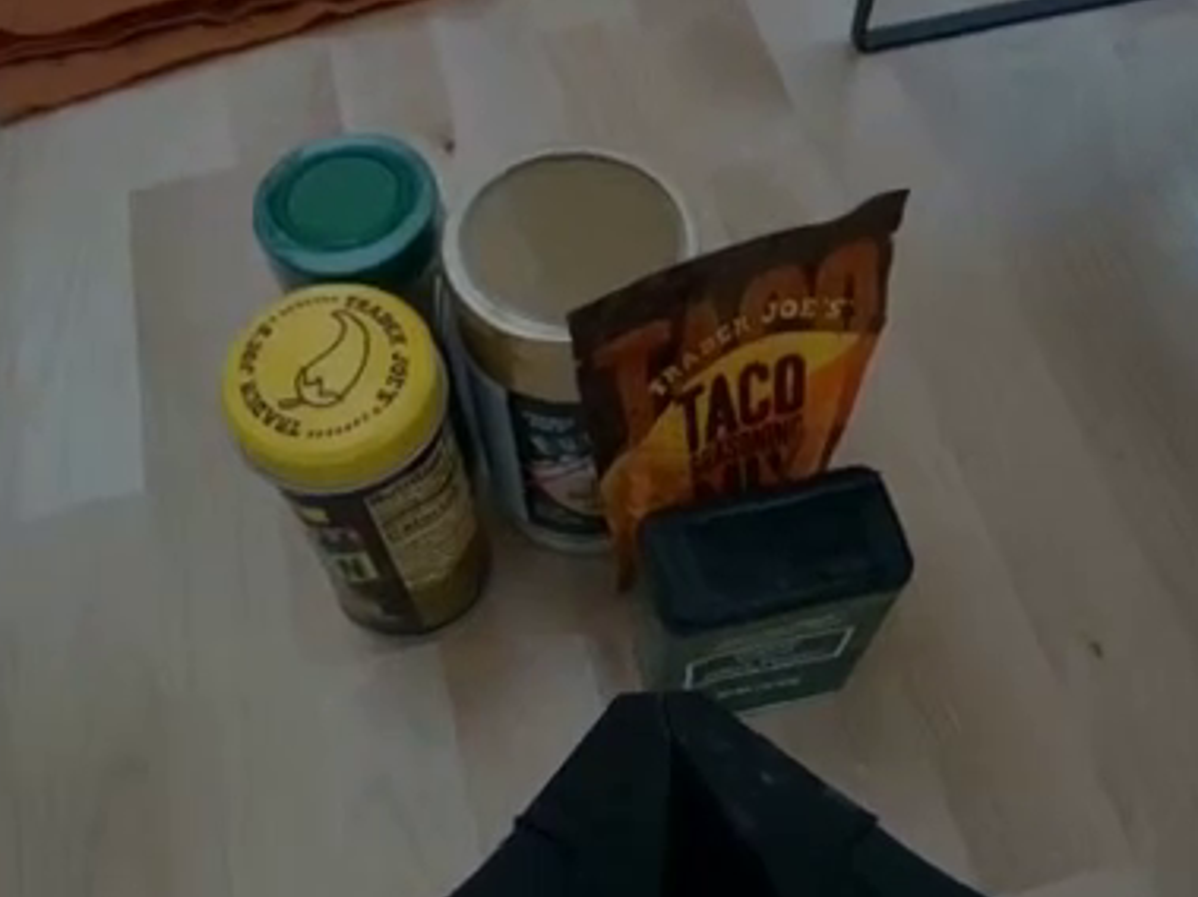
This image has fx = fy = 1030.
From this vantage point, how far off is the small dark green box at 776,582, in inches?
approximately 9.0 in
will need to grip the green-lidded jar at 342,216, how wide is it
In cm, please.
approximately 4.7 cm
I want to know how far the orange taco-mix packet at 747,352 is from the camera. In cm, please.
approximately 24.0 cm
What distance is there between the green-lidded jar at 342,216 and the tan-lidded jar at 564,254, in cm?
approximately 5.5 cm
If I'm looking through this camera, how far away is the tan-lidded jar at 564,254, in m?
approximately 0.235 m
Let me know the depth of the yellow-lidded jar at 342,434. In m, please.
approximately 0.218 m
